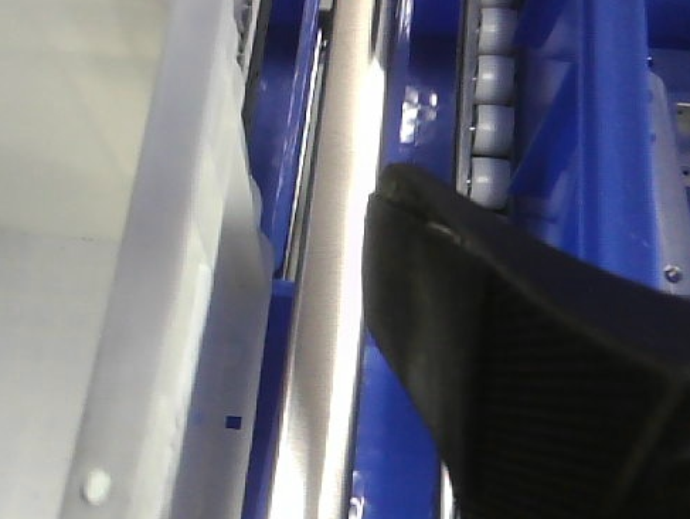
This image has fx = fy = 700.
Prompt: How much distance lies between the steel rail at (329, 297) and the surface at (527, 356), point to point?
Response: ~0.271 m

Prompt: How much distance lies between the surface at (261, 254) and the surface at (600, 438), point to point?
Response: ~0.277 m

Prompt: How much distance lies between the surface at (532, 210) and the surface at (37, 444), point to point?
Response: ~0.281 m

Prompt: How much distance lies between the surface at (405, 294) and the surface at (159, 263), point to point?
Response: ~0.067 m

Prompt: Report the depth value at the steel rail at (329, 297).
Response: ~0.352 m

